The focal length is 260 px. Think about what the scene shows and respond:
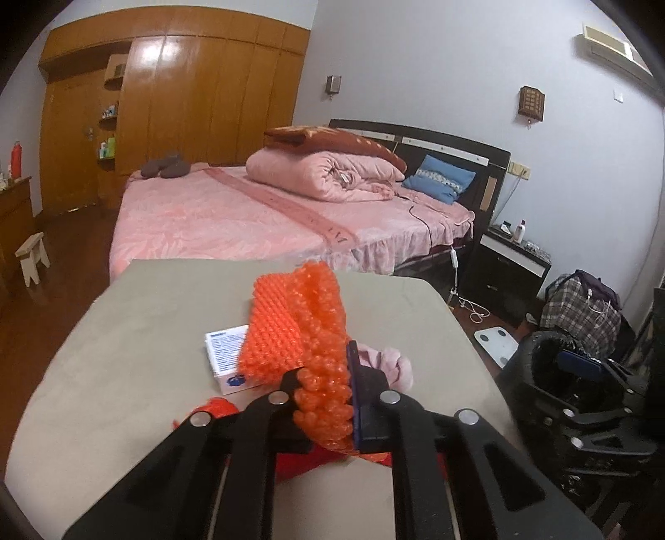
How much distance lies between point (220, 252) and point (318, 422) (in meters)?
0.568

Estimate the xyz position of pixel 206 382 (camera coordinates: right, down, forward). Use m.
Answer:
(-0.121, 0.095, 0.210)

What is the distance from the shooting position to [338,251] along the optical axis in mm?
782

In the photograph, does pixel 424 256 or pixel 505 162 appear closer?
pixel 424 256

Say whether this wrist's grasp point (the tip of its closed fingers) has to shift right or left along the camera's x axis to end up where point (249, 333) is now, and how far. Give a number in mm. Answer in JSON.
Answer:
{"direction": "left", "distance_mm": 74}

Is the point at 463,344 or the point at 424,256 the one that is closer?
the point at 463,344

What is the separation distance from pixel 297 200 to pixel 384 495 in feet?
3.408

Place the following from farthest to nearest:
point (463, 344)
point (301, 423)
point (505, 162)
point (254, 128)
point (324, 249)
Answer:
point (254, 128) > point (505, 162) > point (324, 249) > point (463, 344) > point (301, 423)

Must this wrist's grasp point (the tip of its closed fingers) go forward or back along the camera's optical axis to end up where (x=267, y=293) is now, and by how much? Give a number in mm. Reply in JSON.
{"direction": "forward", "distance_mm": 139}

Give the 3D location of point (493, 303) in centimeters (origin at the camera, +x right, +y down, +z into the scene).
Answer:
(101.1, 12.8, 136.7)

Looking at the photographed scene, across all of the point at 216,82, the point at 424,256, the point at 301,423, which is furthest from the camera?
the point at 216,82

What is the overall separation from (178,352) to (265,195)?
0.932 m

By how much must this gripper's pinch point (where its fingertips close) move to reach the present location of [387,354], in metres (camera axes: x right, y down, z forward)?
(0.055, 0.036, 0.111)

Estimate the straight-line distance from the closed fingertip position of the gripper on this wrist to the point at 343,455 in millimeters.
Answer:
113

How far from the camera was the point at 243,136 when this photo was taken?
266.2cm

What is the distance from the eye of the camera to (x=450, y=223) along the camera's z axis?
51.82 inches

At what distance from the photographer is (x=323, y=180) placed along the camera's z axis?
1.006 m

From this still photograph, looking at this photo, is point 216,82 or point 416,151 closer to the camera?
point 416,151

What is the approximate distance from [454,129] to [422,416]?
2.149 m

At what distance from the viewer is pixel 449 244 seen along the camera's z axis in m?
1.308

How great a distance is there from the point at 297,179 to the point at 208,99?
2338 millimetres

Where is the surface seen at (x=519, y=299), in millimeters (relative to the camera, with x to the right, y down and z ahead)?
(1119, 98, 1226)

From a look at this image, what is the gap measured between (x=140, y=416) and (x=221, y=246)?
1.595 ft

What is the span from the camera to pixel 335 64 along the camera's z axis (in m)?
2.157

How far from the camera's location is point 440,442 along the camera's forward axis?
6.1 cm

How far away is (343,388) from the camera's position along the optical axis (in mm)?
78

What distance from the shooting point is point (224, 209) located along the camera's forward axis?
81.0 centimetres
